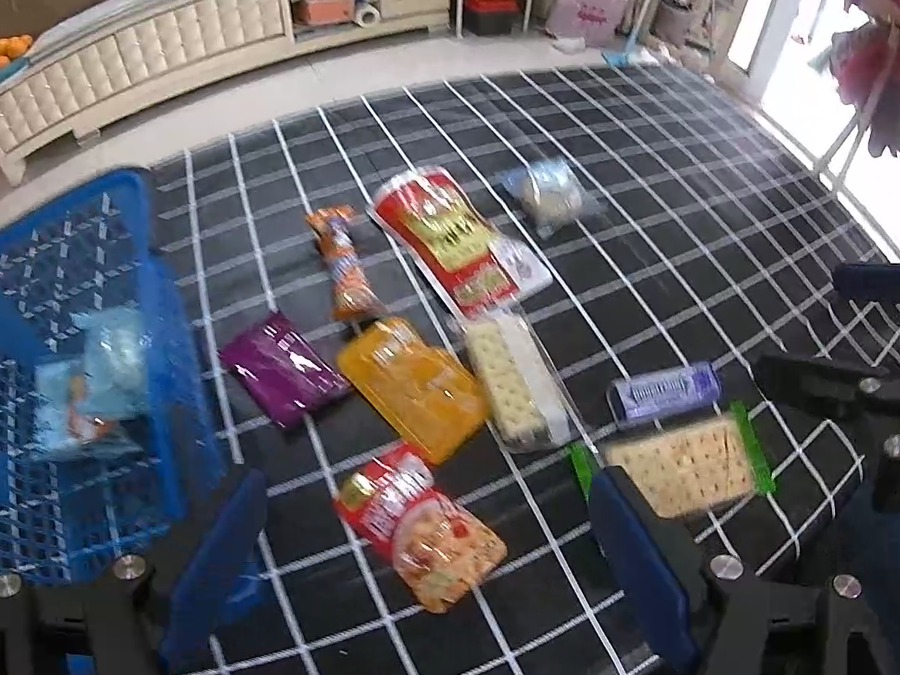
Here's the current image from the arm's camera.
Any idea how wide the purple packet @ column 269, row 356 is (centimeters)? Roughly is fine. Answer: 5 cm
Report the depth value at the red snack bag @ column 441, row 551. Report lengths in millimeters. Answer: 233 mm
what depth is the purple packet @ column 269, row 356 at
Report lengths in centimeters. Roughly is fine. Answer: 30 cm
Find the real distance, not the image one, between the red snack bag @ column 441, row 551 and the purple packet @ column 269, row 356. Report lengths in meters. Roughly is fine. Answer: 0.17 m
